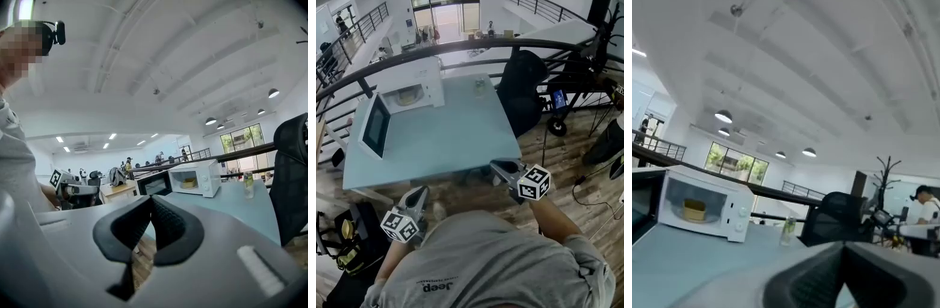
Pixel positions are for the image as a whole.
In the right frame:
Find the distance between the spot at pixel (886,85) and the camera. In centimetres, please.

249.4 centimetres.

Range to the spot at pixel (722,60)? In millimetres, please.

4126 millimetres.

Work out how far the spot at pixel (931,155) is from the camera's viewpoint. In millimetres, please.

2417 millimetres.

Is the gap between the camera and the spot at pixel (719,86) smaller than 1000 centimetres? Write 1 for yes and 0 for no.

1

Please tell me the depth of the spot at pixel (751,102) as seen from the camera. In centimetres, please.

576.4 centimetres.

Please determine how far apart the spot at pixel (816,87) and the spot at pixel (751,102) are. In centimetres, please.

297.6 centimetres.

